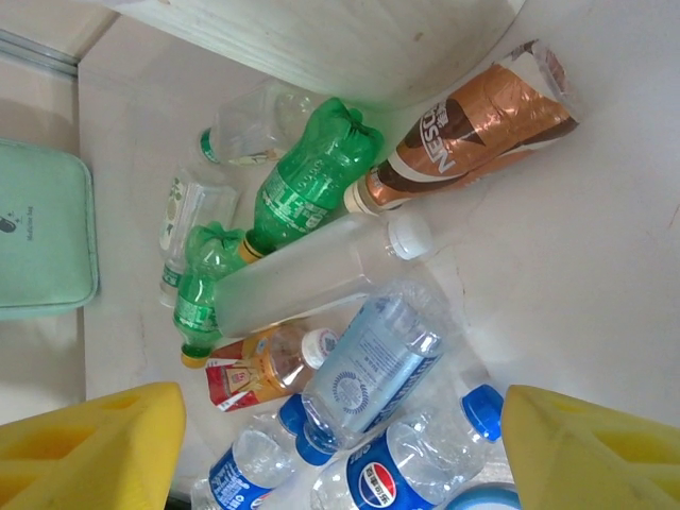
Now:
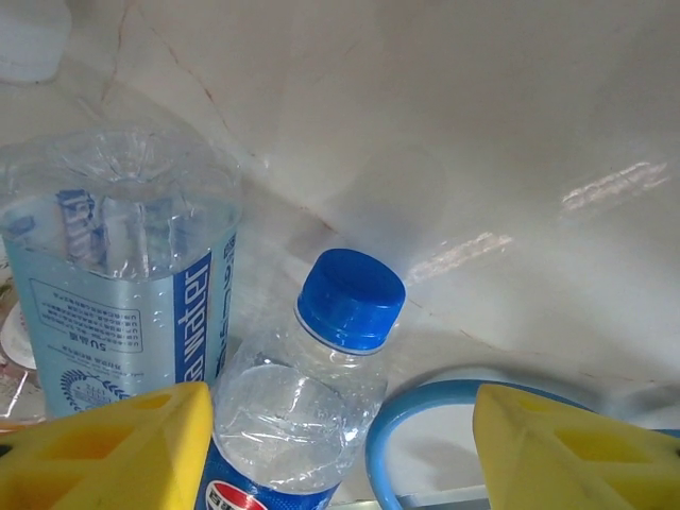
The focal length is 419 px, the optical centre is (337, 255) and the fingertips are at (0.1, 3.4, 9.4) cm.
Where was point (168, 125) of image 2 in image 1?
[437, 293]
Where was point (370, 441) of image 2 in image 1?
[454, 503]
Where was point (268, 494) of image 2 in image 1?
[404, 485]
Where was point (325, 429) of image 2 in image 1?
[448, 465]
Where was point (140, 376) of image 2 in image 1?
[379, 390]
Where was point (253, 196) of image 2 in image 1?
[460, 343]
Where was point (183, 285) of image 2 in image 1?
[422, 363]
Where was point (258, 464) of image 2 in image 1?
[407, 464]
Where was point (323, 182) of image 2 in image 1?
[496, 353]
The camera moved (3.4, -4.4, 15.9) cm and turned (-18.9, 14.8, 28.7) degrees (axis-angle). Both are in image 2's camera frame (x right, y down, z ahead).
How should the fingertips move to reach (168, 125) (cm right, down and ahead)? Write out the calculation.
Same point in image 1: (437, 293)
Lens distortion: small
With the camera's turn undone = (437, 293) rotated by (18.9, -14.8, -28.7) degrees = (303, 132)
Disparity in x = 303 - 168 = 135 px
Pixels from centre = 303 - 337 = -34 px
Depth = (focal length * move right - pixels from centre * move ahead) / disparity = (419 * 3.4 - (-34) * 15.9) / 135 = (1424.6 - (-540.6)) / 135 = 1965.2 / 135 = 14.6 cm
Right of the camera = (x - centre x) * depth / focal length = (168 - 337) * 14.6 / 419 = -5.9 cm
Down from the camera = (y - centre y) * depth / focal length = (125 - 255) * 14.6 / 419 = -4.5 cm
Offset = (right, down, depth) - fingertips = (-5.9, -4.5, 14.6) - (0.1, 3.4, 9.4) = (-6.0, -7.9, 5.2) cm
Would the fingertips close on that exact spot? no
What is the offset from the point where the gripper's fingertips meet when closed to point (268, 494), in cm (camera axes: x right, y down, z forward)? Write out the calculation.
Same point in image 1: (404, 485)
Lens distortion: small
With the camera's turn undone = (404, 485) rotated by (18.9, -14.8, -28.7) degrees = (355, 302)
Disparity in y = 302 - 494 = -192 px
Pixels from centre = 302 - 255 = 47 px
Depth = (focal length * move down - pixels from centre * move ahead) / disparity = (419 * (-4.4) - 47 * 15.9) / (-192) = (-1843.6 - 747.3) / (-192) = -2590.9 / (-192) = 13.5 cm
Right of the camera = (x - centre x) * depth / focal length = (268 - 337) * 13.5 / 419 = -2.2 cm
Down from the camera = (y - centre y) * depth / focal length = (494 - 255) * 13.5 / 419 = 7.7 cm
Offset = (right, down, depth) - fingertips = (-2.2, 7.7, 13.5) - (0.1, 3.4, 9.4) = (-2.3, 4.3, 4.1) cm
Would the fingertips close on that exact spot? no
